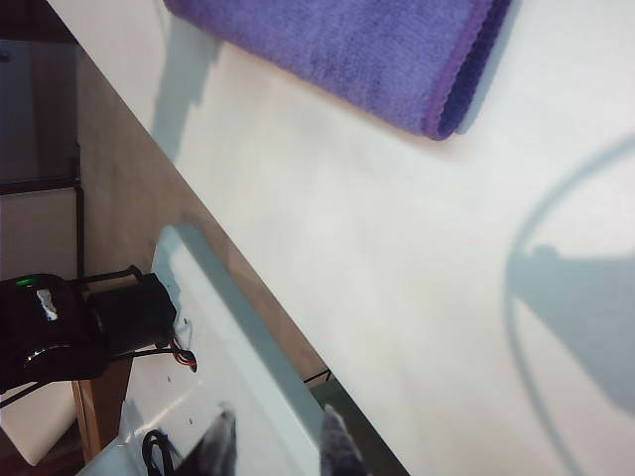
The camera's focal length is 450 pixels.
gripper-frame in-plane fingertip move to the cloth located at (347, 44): 1.6 centimeters to the right; 5.4 centimeters up
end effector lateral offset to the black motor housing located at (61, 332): 18.9 centimeters to the left
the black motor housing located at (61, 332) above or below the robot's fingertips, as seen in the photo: above
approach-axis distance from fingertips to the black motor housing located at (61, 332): 18.3 centimeters
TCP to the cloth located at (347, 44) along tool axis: 12.5 centimeters
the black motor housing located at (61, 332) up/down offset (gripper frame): 15.5 centimeters down
